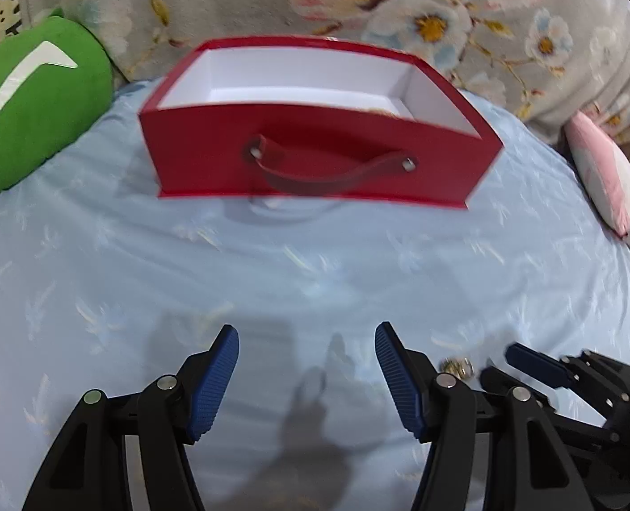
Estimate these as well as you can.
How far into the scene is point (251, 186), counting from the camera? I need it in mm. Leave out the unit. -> 236
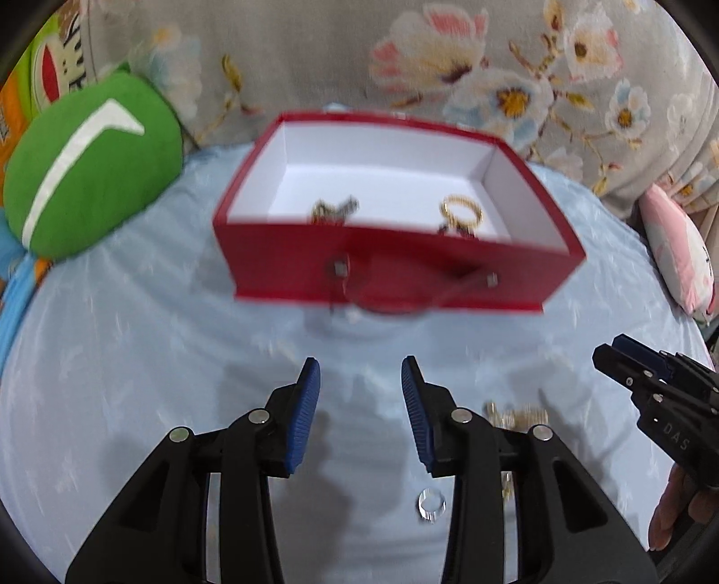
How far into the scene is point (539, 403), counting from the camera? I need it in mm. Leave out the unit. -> 195
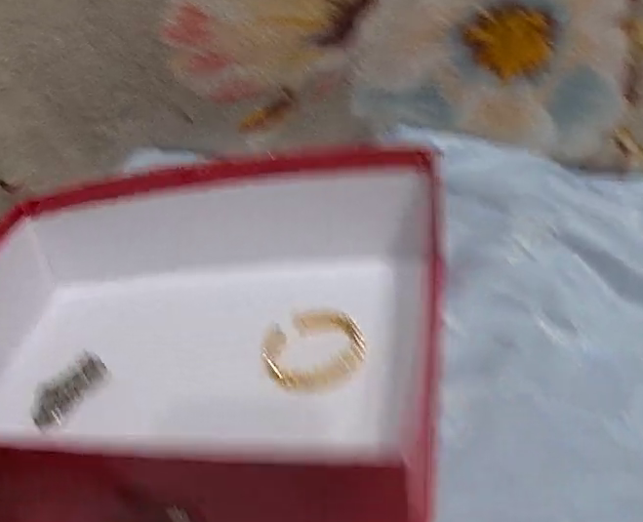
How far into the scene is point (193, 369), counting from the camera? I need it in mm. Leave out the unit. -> 373
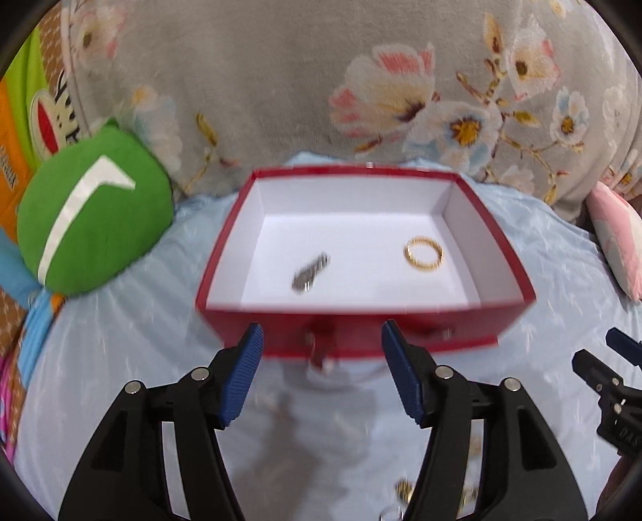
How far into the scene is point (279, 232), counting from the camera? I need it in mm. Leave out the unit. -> 383
